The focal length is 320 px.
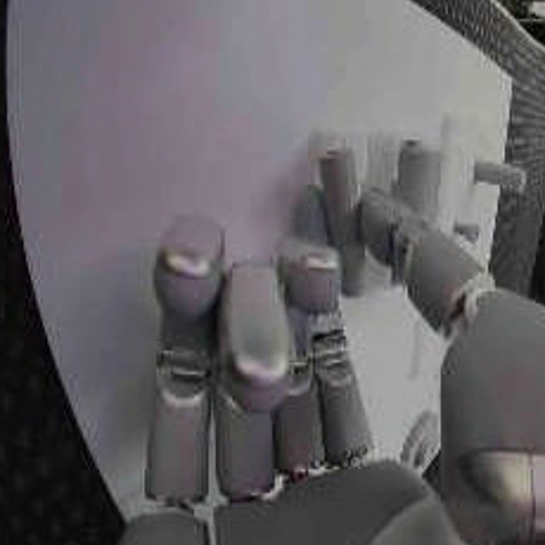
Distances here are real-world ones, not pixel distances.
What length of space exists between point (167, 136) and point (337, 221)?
0.072m

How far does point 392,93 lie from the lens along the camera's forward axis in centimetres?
14.7

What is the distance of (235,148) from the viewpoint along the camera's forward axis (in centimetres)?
11.4

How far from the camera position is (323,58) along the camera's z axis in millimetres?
122

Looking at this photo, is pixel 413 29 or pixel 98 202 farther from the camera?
pixel 413 29

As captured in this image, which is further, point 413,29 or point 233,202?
point 413,29

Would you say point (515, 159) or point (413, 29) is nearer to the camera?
point (413, 29)

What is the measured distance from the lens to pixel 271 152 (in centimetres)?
12.2

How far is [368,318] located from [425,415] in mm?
154

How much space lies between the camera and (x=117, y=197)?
0.319 ft

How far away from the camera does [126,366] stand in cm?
11.0

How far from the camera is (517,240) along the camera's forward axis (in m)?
0.361

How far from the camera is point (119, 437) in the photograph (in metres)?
0.113

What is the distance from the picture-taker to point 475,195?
0.748ft

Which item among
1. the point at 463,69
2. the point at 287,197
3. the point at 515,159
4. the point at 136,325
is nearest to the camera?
the point at 136,325

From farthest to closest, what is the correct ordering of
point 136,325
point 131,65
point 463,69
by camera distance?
point 463,69 > point 136,325 > point 131,65

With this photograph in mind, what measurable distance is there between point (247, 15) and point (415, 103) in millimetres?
106

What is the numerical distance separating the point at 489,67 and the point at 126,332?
289 millimetres

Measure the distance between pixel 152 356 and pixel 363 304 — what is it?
11.4 centimetres

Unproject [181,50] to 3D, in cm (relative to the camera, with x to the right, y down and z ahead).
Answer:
(-3.3, -5.6, 9.6)

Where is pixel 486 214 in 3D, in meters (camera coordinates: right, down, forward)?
(0.203, -0.047, 0.256)

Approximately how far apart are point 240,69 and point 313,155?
0.139ft

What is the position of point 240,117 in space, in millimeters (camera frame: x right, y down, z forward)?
(-13, -44, 112)
